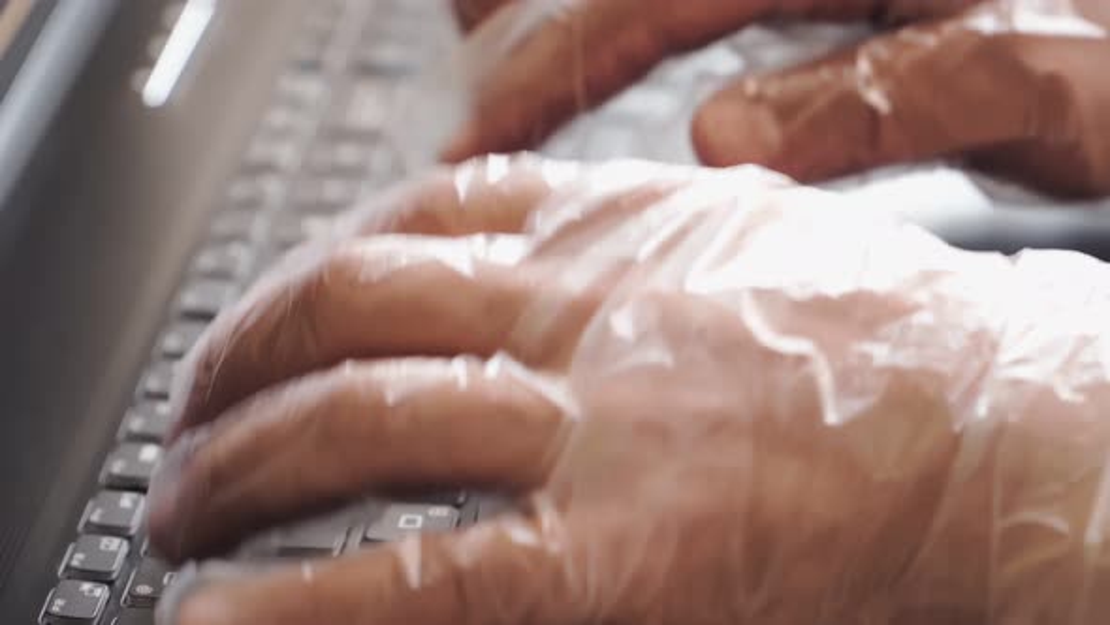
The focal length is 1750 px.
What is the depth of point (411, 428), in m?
0.26
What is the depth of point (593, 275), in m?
0.28
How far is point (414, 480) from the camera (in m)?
0.26
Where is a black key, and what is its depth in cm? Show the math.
Location: (411, 520)
Opposite edges: (367, 528), (458, 512)
Size in the image = √((458 − 367)² + (528 − 512)²) = 92 px
Real size ≈ 1.5 cm
Distance = focal length × real size / size in the image = 1750 × 1.5 / 92 = 28.5 cm
